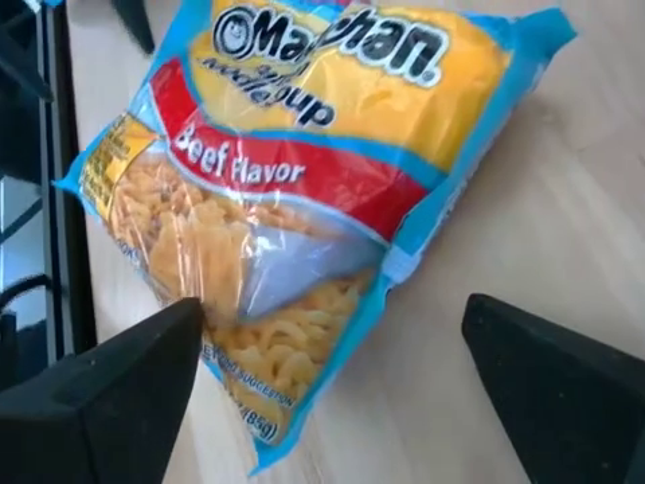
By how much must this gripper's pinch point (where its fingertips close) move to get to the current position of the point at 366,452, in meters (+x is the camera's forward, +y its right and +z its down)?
(0.003, 0.006, 0.035)

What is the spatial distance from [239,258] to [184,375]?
0.029 metres

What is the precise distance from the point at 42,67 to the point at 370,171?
0.273 metres

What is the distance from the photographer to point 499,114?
9.8 centimetres

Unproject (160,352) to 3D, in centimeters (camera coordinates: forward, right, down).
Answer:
(7.8, -2.9, 2.0)

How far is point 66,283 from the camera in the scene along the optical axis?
199 mm

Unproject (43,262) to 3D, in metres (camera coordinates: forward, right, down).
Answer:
(0.213, -0.141, 0.011)

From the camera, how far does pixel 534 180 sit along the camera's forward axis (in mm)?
111

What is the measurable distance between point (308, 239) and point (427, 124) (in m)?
0.036

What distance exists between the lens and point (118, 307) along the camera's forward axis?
0.612 ft

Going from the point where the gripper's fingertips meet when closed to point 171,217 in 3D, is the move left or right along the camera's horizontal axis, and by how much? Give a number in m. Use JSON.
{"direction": "left", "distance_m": 0.046}

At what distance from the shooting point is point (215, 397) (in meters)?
0.143

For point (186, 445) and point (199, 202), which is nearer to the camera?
point (199, 202)

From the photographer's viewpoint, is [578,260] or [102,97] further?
[102,97]

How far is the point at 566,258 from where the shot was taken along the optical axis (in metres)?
0.103

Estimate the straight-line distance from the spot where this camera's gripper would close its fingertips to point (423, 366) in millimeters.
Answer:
24

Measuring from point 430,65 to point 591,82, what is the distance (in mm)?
44

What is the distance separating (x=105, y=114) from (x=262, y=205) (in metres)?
0.170

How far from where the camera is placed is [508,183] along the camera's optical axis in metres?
0.114

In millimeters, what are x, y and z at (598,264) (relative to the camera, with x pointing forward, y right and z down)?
(100, 61, 5)

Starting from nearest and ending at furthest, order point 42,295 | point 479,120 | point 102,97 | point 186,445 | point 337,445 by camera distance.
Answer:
point 479,120 < point 337,445 < point 186,445 < point 42,295 < point 102,97

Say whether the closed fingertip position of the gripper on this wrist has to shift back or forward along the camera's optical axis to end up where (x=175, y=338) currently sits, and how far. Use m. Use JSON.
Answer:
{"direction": "back", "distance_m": 0.025}

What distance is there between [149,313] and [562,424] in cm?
14.8

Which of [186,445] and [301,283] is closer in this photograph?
[301,283]

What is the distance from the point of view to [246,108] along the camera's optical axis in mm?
118

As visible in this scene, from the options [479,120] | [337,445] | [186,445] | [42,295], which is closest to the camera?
[479,120]

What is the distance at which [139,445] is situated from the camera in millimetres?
70
